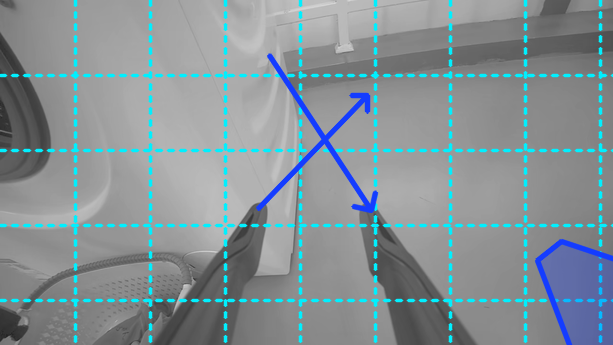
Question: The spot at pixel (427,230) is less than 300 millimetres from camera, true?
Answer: no

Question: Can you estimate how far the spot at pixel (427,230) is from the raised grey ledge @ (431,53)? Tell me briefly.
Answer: Straight line: 695 millimetres.

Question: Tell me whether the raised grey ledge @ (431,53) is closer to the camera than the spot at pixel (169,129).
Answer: no

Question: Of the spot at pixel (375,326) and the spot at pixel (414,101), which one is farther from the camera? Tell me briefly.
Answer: That would be the spot at pixel (414,101).

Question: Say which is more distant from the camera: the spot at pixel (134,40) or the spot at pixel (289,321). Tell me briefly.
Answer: Looks like the spot at pixel (289,321).

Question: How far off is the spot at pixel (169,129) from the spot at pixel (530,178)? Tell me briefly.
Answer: I'd say 637 millimetres.

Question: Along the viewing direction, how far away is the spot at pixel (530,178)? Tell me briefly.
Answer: It's roughly 467 millimetres from the lens.

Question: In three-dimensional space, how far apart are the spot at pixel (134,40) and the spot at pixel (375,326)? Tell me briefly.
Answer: roughly 423 millimetres

